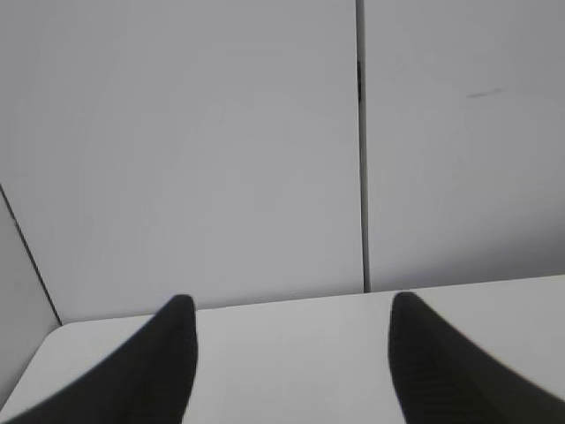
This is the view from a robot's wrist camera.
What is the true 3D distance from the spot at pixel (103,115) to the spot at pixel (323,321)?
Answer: 32.2 cm.
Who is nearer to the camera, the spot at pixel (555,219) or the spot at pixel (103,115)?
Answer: The spot at pixel (103,115).
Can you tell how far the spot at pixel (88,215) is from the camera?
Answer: 49.3 cm.
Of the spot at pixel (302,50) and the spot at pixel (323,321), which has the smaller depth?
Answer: The spot at pixel (302,50).
